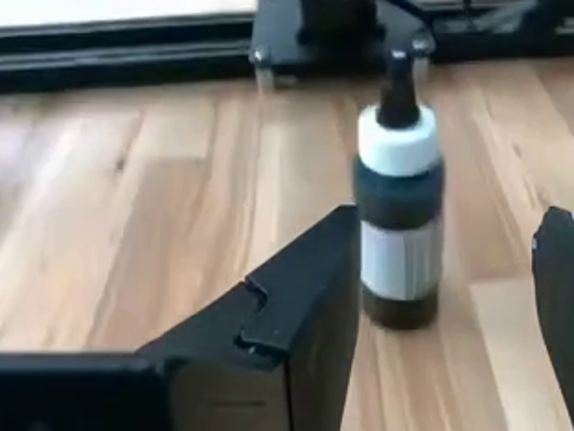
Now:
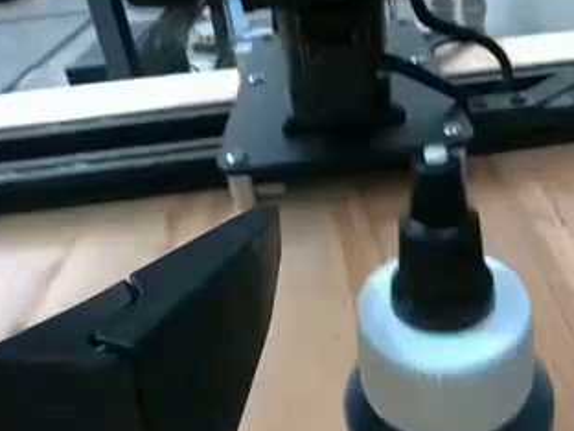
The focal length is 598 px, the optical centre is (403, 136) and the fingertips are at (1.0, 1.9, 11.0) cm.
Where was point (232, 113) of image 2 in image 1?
[255, 21]
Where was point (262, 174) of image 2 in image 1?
[281, 68]
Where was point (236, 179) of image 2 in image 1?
[262, 72]
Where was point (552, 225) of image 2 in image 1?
[484, 116]
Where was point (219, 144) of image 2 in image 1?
[248, 45]
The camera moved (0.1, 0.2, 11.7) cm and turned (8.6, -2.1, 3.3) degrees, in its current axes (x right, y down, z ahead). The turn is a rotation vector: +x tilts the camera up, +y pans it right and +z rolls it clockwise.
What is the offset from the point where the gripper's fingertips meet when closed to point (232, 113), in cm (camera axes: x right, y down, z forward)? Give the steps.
Match in image 1: (255, 21)
Lens distortion: small
With the camera's turn undone = (255, 21) rotated by (-8.6, 2.1, -3.3) degrees = (277, 120)
Disparity in x = 277 - 232 = 45 px
Pixels from centre = 277 - 403 = -126 px
Depth = (focal length * move right - pixels from centre * move ahead) / disparity = (598 * 0.1 - (-126) * 11.7) / 45 = (59.8 - (-1474.2)) / 45 = 1534 / 45 = 34.1 cm
Right of the camera = (x - centre x) * depth / focal length = (232 - 403) * 34.1 / 598 = -9.8 cm
Down from the camera = (y - centre y) * depth / focal length = (113 - 136) * 34.1 / 598 = -1.3 cm
Offset = (right, down, depth) - fingertips = (-9.8, -1.3, 34.1) - (1.0, 1.9, 11.0) = (-10.8, -3.2, 23.1) cm
Would the fingertips close on that exact spot? no
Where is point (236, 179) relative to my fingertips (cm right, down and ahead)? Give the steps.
Match in image 1: (262, 72)
Lens distortion: small
With the camera's turn undone = (262, 72) rotated by (-8.6, 2.1, -3.3) degrees = (285, 170)
Disparity in x = 285 - 236 = 49 px
Pixels from centre = 285 - 403 = -118 px
Depth = (focal length * move right - pixels from centre * move ahead) / disparity = (598 * 0.1 - (-118) * 11.7) / 49 = (59.8 - (-1380.6)) / 49 = 1440.4 / 49 = 29.4 cm
Right of the camera = (x - centre x) * depth / focal length = (236 - 403) * 29.4 / 598 = -8.2 cm
Down from the camera = (y - centre y) * depth / focal length = (179 - 136) * 29.4 / 598 = 2.1 cm
Offset = (right, down, depth) - fingertips = (-8.2, 2.1, 29.4) - (1.0, 1.9, 11.0) = (-9.2, 0.2, 18.4) cm
Would the fingertips close on that exact spot? no
